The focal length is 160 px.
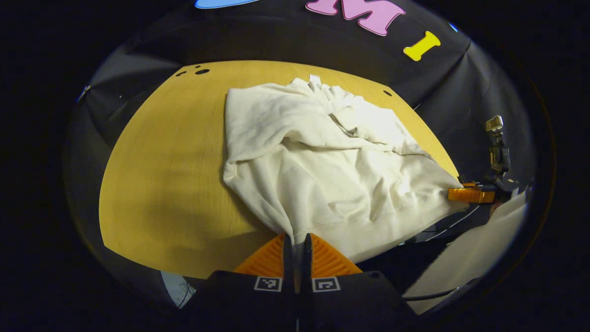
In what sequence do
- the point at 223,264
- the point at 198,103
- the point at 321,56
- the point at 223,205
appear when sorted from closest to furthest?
the point at 223,264 → the point at 223,205 → the point at 198,103 → the point at 321,56

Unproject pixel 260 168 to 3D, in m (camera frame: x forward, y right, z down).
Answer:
(0.210, -0.046, 0.004)

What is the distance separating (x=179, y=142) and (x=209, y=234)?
0.195 m

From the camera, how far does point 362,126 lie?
0.299 metres

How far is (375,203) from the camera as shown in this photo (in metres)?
0.227

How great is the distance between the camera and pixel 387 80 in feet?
1.992

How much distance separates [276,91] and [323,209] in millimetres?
326

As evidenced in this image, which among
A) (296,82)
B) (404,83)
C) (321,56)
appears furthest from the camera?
(404,83)

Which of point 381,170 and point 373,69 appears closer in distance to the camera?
point 381,170

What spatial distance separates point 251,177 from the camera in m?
0.208

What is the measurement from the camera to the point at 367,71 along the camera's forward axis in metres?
0.575

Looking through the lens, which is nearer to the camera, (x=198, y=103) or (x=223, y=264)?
(x=223, y=264)

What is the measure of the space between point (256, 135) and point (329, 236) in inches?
7.76

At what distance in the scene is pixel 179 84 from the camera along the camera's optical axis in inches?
13.24

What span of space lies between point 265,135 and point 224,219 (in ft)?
0.495

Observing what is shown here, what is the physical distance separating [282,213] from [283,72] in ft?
1.676

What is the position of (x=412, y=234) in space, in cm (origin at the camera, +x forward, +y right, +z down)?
(18.3, 19.5, 12.8)

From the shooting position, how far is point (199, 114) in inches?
10.99

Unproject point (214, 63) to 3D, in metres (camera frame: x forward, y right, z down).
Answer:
(0.436, -0.320, -0.461)

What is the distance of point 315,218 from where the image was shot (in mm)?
186

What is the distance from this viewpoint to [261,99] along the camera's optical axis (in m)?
0.313

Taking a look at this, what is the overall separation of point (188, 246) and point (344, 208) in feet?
0.752
